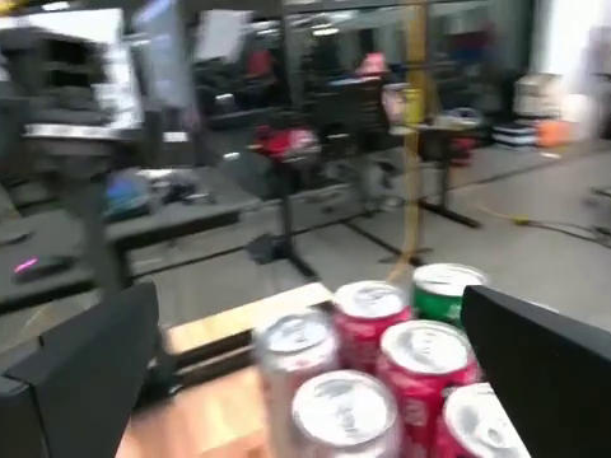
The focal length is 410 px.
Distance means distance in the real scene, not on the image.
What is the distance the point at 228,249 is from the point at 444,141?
181.1 cm

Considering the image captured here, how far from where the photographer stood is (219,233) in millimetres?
3454

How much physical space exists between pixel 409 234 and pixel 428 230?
159 millimetres

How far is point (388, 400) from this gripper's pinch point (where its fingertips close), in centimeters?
16.2

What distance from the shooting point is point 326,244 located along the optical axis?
305.0 centimetres

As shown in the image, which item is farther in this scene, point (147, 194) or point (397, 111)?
point (397, 111)

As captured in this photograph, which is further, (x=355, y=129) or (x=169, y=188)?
(x=355, y=129)

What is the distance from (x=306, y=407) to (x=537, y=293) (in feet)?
7.82

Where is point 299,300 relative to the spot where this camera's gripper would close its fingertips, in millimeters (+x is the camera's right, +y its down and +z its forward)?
(-17, 131, 749)

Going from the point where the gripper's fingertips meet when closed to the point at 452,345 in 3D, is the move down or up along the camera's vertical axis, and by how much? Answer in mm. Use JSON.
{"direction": "down", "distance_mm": 58}

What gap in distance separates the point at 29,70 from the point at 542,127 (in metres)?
5.13

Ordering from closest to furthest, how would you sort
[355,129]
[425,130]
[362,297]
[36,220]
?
1. [362,297]
2. [36,220]
3. [355,129]
4. [425,130]

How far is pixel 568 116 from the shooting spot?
14.664ft

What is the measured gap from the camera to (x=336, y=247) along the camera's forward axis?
2.99m

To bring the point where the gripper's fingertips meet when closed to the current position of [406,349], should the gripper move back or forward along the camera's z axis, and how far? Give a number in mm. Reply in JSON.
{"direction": "forward", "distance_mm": 165}

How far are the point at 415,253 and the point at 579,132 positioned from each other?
306.9 cm

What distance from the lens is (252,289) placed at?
2.54 metres

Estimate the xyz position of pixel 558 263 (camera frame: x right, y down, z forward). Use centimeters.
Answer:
(150.9, 21.0, 253.0)

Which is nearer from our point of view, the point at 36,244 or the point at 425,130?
the point at 36,244

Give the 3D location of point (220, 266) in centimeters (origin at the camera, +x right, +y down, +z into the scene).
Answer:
(-60.0, 26.6, 287.8)

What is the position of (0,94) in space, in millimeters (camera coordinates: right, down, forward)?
(-214, -94, 274)

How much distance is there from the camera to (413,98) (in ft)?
8.46

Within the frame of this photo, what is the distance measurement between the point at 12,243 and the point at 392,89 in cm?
205.8

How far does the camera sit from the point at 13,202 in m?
2.54

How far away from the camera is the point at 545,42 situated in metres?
4.13

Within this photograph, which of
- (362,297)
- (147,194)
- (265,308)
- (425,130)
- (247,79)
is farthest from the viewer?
(247,79)

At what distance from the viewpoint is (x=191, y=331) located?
79.7cm
